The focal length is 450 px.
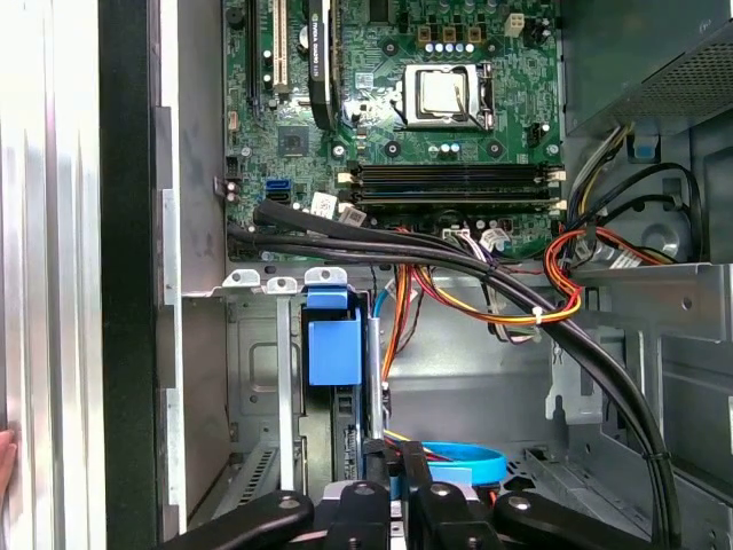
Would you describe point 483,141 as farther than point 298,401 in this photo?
Yes

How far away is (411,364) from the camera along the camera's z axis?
34.1 cm

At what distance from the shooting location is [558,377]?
286 mm

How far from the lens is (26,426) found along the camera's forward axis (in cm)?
33.2

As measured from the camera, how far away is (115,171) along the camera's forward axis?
165mm

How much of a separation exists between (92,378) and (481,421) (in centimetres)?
29.4

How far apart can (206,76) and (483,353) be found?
272 millimetres

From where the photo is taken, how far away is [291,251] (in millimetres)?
259

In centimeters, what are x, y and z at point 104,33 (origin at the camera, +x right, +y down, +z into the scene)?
(-9.7, -9.1, 16.6)

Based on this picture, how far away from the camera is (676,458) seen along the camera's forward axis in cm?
22.2

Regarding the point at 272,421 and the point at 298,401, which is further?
the point at 272,421

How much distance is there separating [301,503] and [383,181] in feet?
0.806

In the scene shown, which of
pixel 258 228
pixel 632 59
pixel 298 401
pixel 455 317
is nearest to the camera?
pixel 298 401

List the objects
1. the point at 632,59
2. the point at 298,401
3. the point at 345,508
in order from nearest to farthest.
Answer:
the point at 345,508 < the point at 298,401 < the point at 632,59

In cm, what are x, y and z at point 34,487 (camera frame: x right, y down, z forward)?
(-24.6, 15.3, 33.2)

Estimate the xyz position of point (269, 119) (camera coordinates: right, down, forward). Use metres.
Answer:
(-0.070, -0.115, 0.324)

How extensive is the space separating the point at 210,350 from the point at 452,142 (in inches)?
8.70

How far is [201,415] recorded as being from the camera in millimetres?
262

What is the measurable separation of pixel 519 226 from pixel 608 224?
2.85 inches

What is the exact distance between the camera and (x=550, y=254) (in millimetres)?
303

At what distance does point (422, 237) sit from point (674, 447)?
168mm

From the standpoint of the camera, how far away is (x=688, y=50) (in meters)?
0.218

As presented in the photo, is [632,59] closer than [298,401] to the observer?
No
